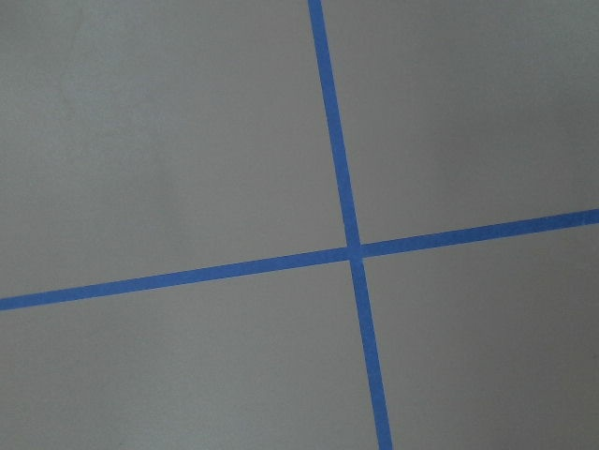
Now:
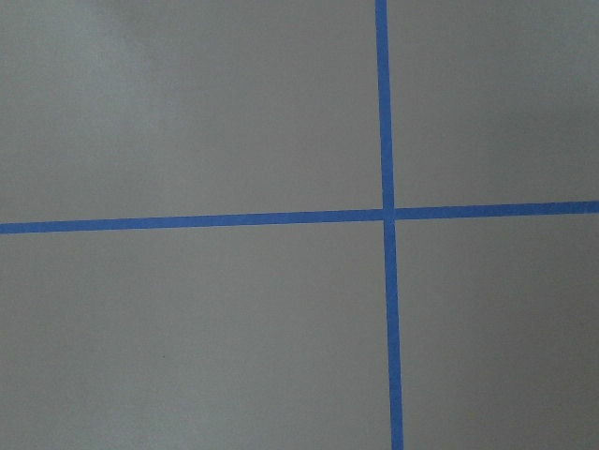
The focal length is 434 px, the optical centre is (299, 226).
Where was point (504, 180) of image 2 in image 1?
[479, 198]
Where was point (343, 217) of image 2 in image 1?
[305, 260]
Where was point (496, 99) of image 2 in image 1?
[459, 108]
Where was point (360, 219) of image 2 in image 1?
[324, 261]
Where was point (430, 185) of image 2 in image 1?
[397, 213]
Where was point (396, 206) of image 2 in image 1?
[362, 242]
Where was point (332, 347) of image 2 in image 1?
[310, 409]
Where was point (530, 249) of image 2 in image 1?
[518, 274]
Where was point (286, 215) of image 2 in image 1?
[241, 265]
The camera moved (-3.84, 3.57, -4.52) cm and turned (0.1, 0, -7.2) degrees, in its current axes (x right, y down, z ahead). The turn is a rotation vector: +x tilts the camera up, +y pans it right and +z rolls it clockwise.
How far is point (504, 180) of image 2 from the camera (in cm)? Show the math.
Match in image 1: (479, 198)
Lens distortion: small
Corrected for the turn = (479, 198) rotated by (-0.1, 0, 7.2) degrees = (481, 222)
Shift in y = 222 - 180 = 42 px
Pixels from centre = 222 - 226 = -4 px
Depth = (focal length * move down - pixels from centre * move ahead) / shift = (434 * 3.57 - (-4) * (-4.52)) / 42 = (1549.38 - 18.08) / 42 = 1531.3 / 42 = 36.5 cm
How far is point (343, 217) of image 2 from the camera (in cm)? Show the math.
Match in image 1: (305, 260)
Lens distortion: small
Corrected for the turn = (305, 260) rotated by (-0.1, 0, 7.2) degrees = (301, 261)
Shift in y = 261 - 217 = 44 px
Pixels from centre = 261 - 226 = 35 px
Depth = (focal length * move down - pixels from centre * move ahead) / shift = (434 * 3.57 - 35 * (-4.52)) / 44 = (1549.38 - (-158.2)) / 44 = 1707.58 / 44 = 38.8 cm
